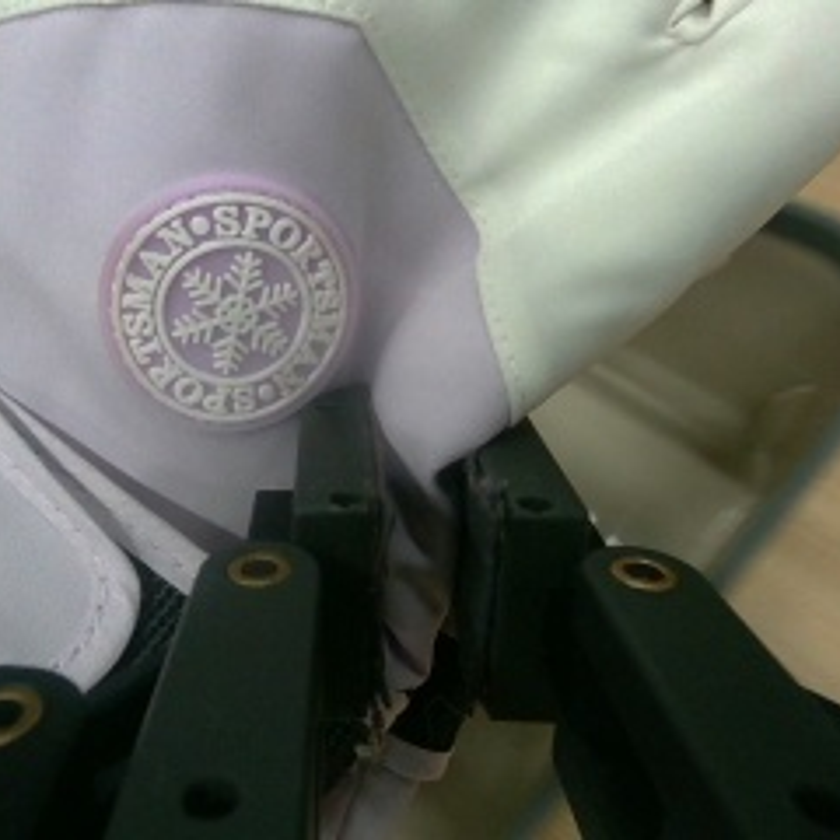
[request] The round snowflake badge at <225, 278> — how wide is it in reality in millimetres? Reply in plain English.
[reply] 28 mm, roughly.
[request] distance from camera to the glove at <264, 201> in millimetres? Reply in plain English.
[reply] I'd say 85 mm.
